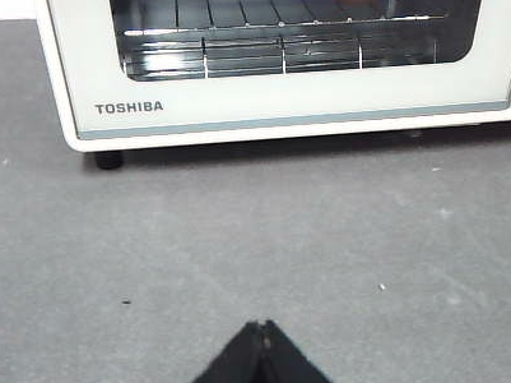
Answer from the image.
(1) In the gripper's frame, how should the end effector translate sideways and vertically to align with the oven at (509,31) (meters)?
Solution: 0.156 m right; 0.056 m up
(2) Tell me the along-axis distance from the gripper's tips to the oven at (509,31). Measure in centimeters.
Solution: 28.0 cm
